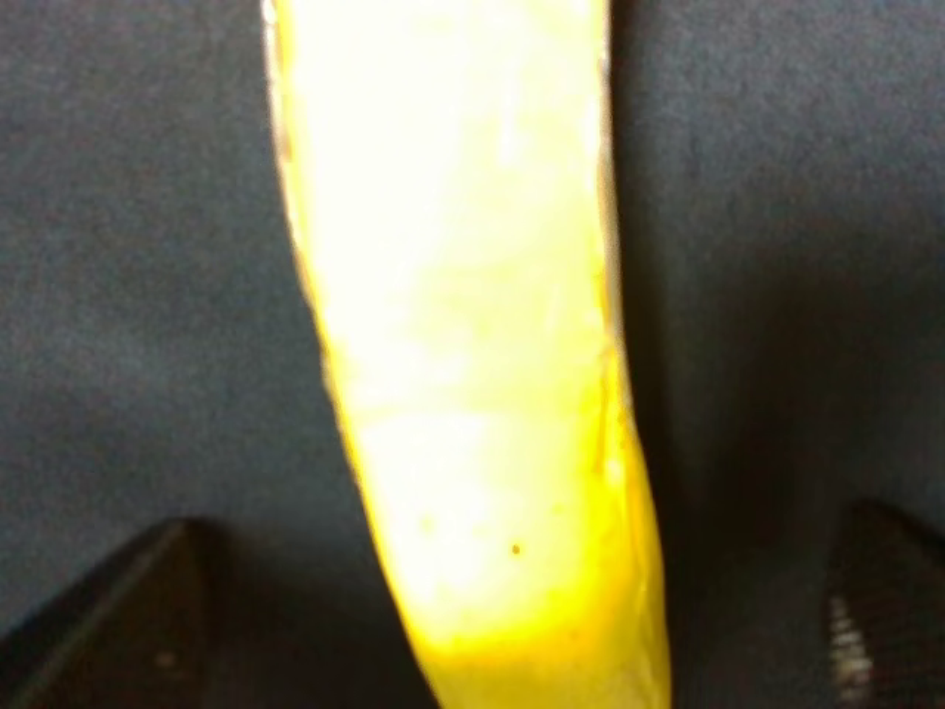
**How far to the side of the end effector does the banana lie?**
0.3cm left

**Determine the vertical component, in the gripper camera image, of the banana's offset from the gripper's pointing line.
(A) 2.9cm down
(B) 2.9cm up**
B

